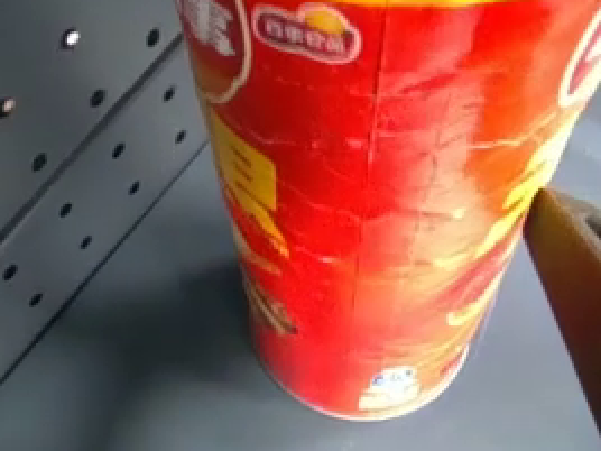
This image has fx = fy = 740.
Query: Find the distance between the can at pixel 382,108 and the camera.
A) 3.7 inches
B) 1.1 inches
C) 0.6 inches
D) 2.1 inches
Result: A
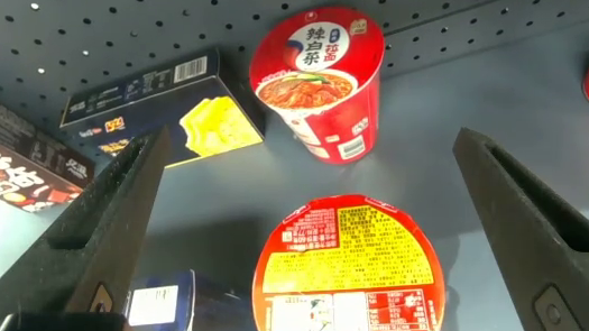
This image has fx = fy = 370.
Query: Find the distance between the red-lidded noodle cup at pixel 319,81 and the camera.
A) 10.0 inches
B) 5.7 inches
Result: A
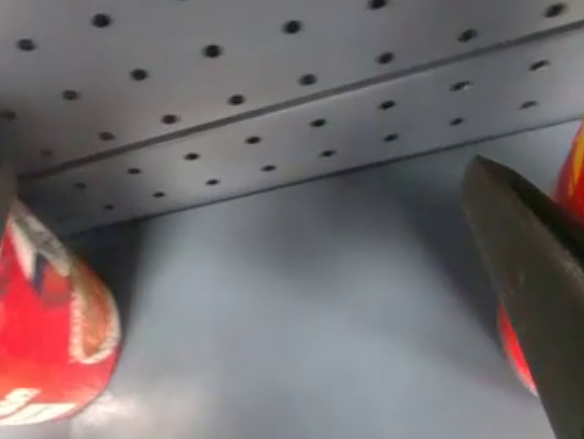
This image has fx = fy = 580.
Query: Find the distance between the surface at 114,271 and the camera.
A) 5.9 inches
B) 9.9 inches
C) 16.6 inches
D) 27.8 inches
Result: B
